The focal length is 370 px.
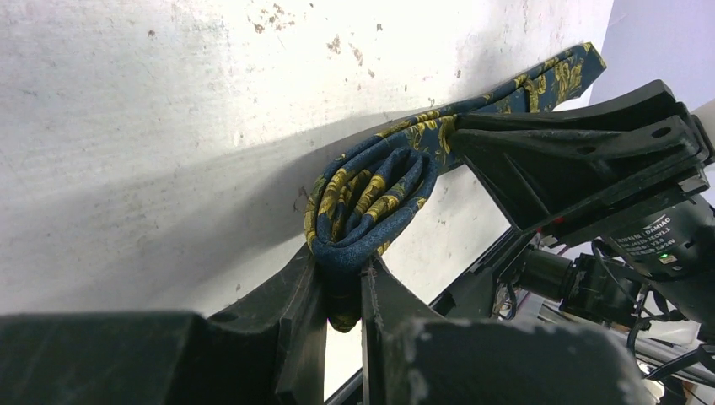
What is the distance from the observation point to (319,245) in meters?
0.117

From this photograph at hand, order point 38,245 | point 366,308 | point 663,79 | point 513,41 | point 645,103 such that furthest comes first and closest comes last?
point 663,79 > point 513,41 > point 645,103 > point 38,245 > point 366,308

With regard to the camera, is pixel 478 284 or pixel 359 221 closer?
pixel 359 221

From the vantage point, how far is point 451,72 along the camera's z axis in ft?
0.813

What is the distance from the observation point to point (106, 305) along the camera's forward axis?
121 mm

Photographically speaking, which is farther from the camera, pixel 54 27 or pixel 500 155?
pixel 500 155

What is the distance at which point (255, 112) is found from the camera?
0.470ft

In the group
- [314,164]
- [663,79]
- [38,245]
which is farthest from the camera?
[663,79]

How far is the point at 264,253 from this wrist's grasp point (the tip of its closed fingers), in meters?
0.040

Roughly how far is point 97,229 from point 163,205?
0.068 feet

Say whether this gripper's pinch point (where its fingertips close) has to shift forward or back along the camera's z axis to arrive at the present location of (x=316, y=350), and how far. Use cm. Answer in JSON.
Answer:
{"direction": "back", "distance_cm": 4.9}

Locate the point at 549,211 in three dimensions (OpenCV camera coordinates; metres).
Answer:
(0.122, 0.003, 0.229)

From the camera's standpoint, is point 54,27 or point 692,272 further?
point 692,272

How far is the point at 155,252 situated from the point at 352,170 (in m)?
0.079

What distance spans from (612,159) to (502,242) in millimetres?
258

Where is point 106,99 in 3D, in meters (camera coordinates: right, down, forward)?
(-0.073, -0.031, 0.105)

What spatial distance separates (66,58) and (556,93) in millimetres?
421

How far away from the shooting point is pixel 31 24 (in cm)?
9.0

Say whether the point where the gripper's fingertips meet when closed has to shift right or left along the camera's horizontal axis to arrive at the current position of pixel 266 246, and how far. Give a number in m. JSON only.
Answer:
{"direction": "left", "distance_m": 0.036}

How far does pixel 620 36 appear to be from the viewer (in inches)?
23.47

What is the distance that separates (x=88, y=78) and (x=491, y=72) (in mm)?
277

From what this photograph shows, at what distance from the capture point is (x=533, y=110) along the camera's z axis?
33.9 centimetres

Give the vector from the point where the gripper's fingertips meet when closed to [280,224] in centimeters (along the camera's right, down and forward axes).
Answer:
(-3.0, -0.9, 2.0)

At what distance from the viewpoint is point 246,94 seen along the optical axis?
138 mm

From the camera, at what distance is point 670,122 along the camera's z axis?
0.595 ft

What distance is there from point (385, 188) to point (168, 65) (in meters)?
0.089

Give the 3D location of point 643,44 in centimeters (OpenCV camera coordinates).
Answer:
(46.4, -26.2, 58.1)
